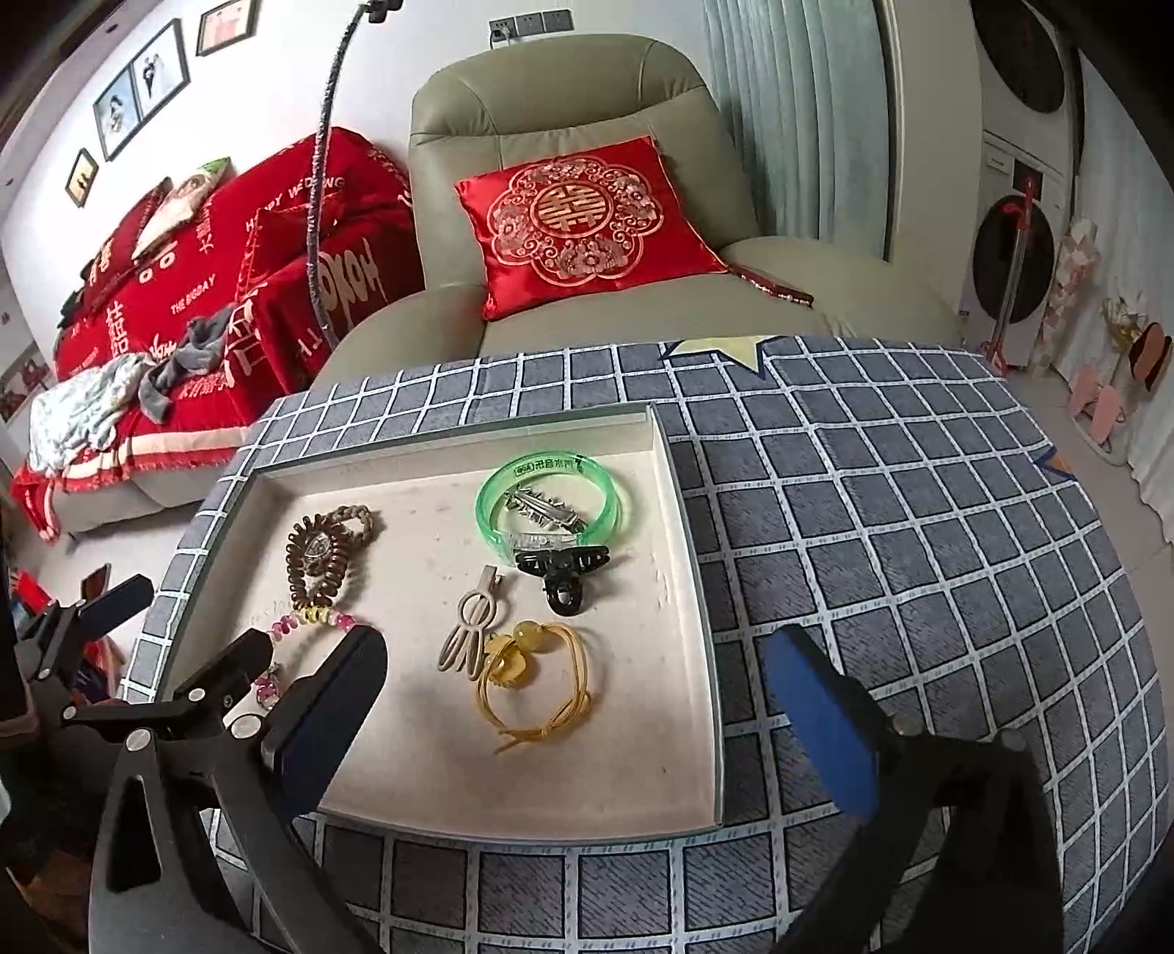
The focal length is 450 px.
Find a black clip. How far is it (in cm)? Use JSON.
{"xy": [560, 568], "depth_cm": 20.3}
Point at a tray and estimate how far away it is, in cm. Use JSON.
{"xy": [633, 773], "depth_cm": 15.1}
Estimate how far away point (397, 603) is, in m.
0.217
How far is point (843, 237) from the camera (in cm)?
67.2
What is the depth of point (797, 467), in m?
0.243
